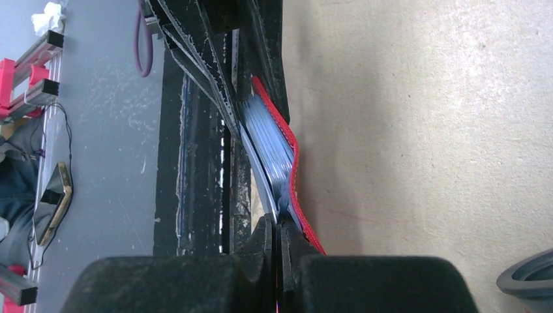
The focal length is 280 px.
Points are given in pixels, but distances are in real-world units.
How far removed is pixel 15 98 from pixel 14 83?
4.9 cm

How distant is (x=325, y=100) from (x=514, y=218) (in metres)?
0.143

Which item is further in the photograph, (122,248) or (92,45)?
(92,45)

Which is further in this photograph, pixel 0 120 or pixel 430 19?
pixel 0 120

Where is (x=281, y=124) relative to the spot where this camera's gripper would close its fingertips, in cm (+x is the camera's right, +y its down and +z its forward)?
(0.2, -5.5, 0.2)

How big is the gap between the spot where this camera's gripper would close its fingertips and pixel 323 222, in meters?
0.081

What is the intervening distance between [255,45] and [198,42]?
32 mm

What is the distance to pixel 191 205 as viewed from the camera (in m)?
0.305

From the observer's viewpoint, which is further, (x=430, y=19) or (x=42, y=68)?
(x=42, y=68)

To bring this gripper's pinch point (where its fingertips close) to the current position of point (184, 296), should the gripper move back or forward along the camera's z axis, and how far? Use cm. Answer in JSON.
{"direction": "back", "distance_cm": 11.2}

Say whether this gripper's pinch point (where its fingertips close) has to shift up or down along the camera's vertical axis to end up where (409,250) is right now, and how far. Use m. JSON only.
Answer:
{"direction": "down", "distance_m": 0.022}

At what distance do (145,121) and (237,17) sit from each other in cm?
25.2

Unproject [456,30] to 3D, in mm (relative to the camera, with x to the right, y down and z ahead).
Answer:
(111, -82, 177)

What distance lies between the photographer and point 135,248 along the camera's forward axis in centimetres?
35.9

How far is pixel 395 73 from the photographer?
0.197 meters

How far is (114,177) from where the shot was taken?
40.9 cm

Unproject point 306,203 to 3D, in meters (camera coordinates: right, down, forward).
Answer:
(0.020, 0.035, 0.229)

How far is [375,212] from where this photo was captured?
0.196 m

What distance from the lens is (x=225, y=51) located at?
0.306 metres

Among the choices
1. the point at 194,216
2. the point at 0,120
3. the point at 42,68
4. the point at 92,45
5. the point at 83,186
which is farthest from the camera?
the point at 0,120

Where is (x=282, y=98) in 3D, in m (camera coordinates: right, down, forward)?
(0.001, -0.034, 0.159)

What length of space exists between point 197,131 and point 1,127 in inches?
37.53

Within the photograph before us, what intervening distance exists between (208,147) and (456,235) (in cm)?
23.3

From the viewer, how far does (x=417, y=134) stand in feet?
0.606

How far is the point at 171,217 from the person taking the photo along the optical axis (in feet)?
1.056

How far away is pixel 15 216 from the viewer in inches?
31.57

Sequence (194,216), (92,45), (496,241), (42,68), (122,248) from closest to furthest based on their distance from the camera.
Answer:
1. (496,241)
2. (194,216)
3. (122,248)
4. (92,45)
5. (42,68)
